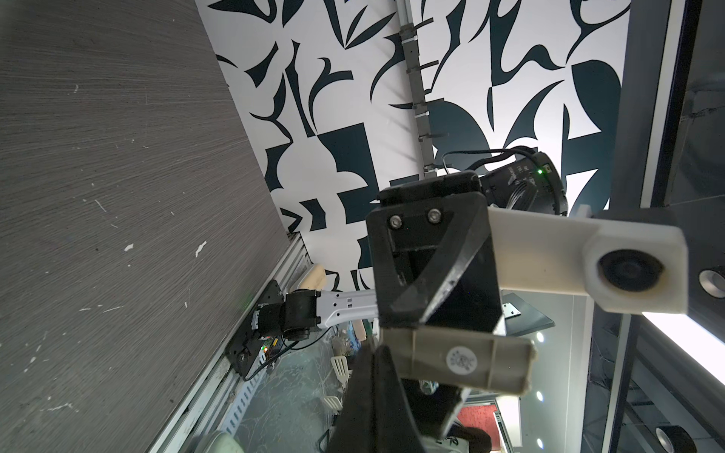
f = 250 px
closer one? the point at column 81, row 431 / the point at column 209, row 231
The point at column 81, row 431.
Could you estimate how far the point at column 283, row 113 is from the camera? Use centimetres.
68.4 cm.
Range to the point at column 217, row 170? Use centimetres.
52.0 cm.
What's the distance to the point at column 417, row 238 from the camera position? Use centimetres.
13.7 cm.
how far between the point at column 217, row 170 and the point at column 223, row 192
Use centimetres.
4.4 cm.
